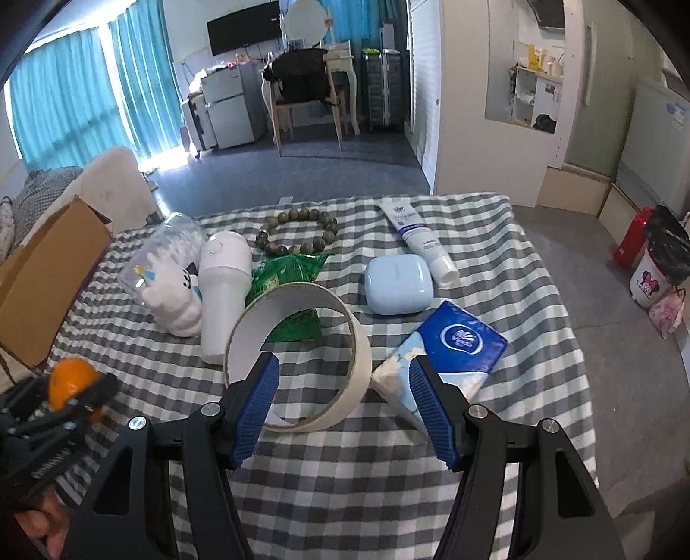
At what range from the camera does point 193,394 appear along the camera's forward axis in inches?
6.23

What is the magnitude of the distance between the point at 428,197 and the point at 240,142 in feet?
8.03

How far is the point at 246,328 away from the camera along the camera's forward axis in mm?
157

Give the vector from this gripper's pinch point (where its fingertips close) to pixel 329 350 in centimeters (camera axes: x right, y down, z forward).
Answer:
(-1.0, 0.3, 4.2)

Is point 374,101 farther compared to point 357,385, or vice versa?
point 374,101

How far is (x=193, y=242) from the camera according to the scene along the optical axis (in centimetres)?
21.8

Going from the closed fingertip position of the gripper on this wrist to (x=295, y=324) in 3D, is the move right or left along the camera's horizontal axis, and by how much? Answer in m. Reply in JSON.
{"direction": "left", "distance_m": 0.034}

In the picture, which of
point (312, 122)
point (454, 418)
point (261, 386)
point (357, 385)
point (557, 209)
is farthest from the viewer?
point (312, 122)

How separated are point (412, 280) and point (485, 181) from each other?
47.35 inches

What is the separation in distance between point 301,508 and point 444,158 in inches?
48.70

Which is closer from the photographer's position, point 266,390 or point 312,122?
point 266,390

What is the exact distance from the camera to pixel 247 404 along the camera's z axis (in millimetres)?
77

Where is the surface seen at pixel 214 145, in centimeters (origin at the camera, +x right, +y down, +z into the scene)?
(-125.1, -139.6, 208.5)

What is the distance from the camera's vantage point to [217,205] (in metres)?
1.39

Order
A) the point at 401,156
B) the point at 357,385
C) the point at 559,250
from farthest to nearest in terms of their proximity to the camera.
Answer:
the point at 401,156, the point at 559,250, the point at 357,385

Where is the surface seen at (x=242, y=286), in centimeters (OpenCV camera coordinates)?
(-7.3, -0.2, 18.2)

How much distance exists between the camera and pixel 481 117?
2.735ft

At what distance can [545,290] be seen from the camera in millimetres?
158

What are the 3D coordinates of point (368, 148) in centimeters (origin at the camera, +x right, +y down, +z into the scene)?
(17.4, -99.0, 168.5)

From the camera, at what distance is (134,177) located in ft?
3.53

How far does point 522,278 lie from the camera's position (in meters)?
0.18

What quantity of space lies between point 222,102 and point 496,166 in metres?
2.22

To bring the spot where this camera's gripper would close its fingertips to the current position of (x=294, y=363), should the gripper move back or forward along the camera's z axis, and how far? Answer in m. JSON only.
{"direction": "forward", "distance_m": 0.040}

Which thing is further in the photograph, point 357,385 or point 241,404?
point 357,385

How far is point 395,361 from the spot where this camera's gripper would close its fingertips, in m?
0.03

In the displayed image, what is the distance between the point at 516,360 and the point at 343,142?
6.626 ft

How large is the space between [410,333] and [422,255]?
0.07 m
